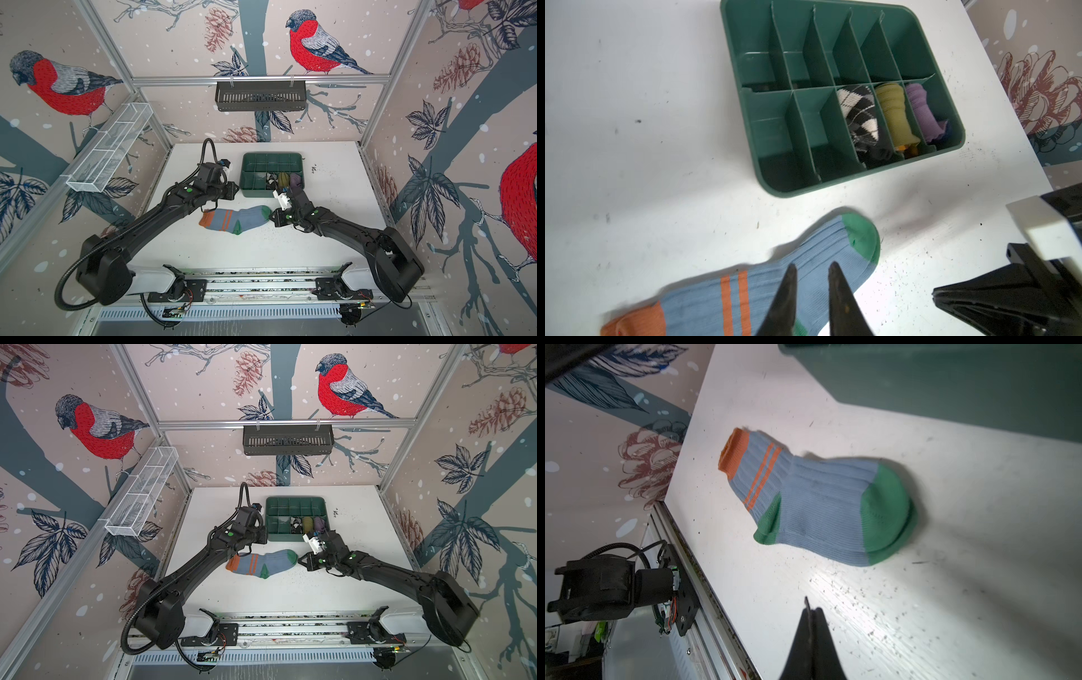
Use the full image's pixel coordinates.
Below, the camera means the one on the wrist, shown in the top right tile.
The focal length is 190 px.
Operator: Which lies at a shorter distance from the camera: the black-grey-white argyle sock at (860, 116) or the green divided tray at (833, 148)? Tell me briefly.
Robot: Going with the black-grey-white argyle sock.
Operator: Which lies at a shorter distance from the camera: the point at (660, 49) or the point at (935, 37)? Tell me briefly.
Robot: Going with the point at (660, 49).
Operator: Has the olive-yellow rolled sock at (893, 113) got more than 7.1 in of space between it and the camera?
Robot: yes
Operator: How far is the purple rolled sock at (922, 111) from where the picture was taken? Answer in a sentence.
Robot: Its depth is about 11.0 in.
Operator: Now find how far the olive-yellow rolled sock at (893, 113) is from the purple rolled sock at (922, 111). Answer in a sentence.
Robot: They're about 2.3 in apart.
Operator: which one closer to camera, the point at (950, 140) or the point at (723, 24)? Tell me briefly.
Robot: the point at (723, 24)
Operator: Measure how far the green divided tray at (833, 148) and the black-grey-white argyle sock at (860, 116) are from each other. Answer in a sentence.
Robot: My estimate is 2.6 in.
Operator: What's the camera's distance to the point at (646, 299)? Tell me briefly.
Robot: Roughly 7.9 in.
